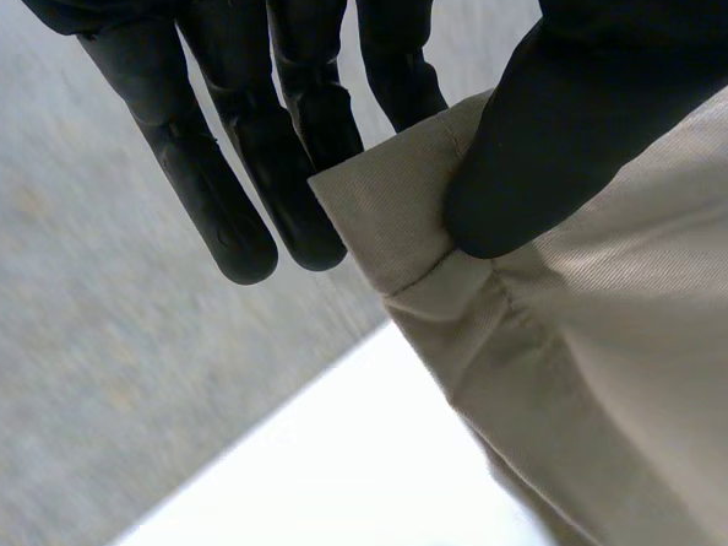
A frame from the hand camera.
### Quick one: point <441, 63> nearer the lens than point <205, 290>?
Nope.

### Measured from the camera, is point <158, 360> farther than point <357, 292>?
Nope.

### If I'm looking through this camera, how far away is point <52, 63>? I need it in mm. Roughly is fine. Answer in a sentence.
That's 576 mm.

